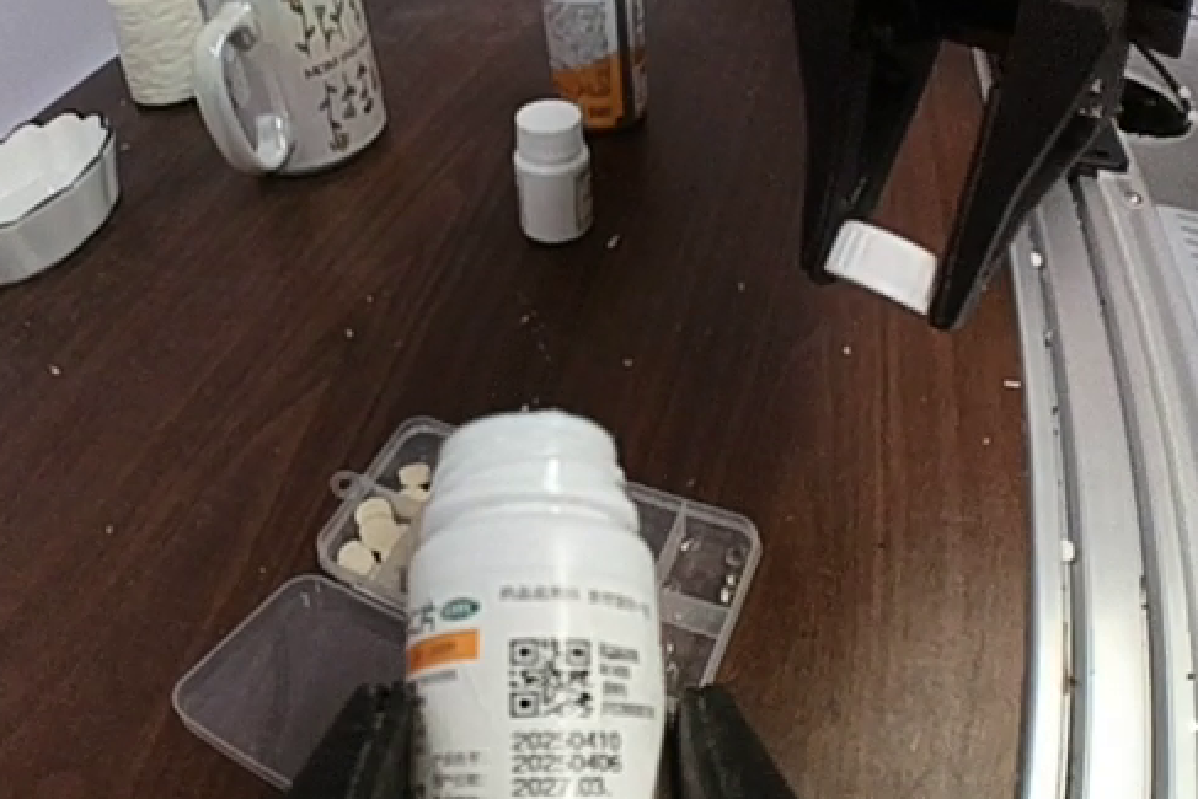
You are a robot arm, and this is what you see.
1. Of the statements the white plastic bottle at [535, 645] is nearer or the small white bottle at [549, 138] is nearer, regarding closeness to the lens, which one is an error?
[1] the white plastic bottle is nearer [2] the small white bottle is nearer
2
2. If the photo is rotated 90 degrees clockwise, which ends up farther right: the small white bottle at [549, 138] or the white plastic bottle at [535, 645]?
[1] the small white bottle [2] the white plastic bottle
1
3. To bring the camera into contact with one of the small white bottle at [549, 138] or the white plastic bottle at [535, 645], which needs more travel?
[1] the white plastic bottle [2] the small white bottle
2
